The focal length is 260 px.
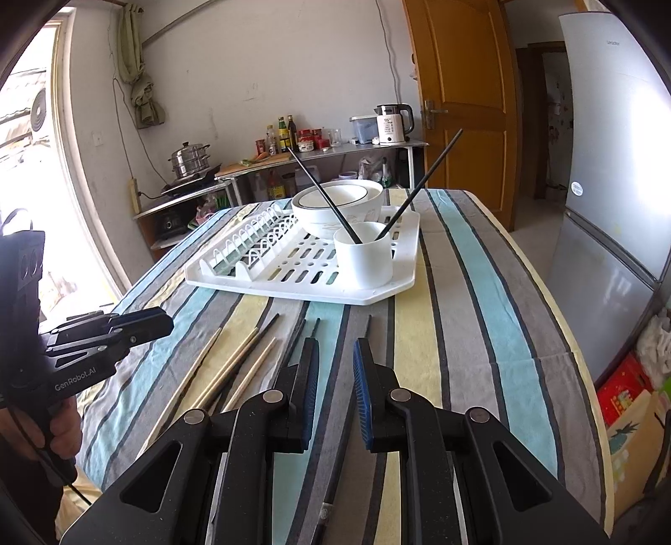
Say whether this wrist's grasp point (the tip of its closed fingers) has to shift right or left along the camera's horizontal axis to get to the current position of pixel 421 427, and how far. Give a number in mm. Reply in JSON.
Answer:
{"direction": "right", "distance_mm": 24}

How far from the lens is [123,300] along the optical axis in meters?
0.40

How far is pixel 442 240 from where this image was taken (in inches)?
15.68

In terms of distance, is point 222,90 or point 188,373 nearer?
point 188,373

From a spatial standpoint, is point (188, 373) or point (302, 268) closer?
point (188, 373)

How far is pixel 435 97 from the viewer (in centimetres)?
113.4

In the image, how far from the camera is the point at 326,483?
0.15m

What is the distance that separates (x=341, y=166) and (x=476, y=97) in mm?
1059

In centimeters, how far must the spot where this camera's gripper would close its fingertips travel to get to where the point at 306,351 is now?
2.6

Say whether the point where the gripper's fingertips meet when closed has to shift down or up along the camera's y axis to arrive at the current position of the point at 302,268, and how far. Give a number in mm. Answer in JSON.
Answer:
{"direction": "up", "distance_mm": 56}

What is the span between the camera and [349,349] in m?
0.25

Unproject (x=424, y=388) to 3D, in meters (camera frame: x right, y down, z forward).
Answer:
(0.079, 0.093, 0.203)

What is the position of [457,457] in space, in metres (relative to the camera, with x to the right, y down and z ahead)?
(0.039, 0.056, 0.061)

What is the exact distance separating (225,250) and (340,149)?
1178 millimetres

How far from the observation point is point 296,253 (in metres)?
0.42

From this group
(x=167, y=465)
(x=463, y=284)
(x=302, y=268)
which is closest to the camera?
(x=167, y=465)

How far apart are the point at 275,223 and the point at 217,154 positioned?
1.47 meters

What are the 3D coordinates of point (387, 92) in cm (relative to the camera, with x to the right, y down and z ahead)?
(37.4, -130.4, 139.7)

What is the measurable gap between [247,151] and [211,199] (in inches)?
19.28

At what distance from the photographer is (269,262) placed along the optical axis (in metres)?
0.40

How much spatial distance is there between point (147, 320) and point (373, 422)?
0.18 metres

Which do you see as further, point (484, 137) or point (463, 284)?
point (484, 137)

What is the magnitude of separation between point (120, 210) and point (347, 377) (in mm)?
1675

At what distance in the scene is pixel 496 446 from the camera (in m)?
0.05

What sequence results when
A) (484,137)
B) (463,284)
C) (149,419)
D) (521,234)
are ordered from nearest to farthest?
(149,419) < (463,284) < (484,137) < (521,234)

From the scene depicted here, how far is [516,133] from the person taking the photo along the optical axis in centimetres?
123.6

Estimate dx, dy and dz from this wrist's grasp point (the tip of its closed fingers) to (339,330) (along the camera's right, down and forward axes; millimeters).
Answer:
(6, 16, 146)
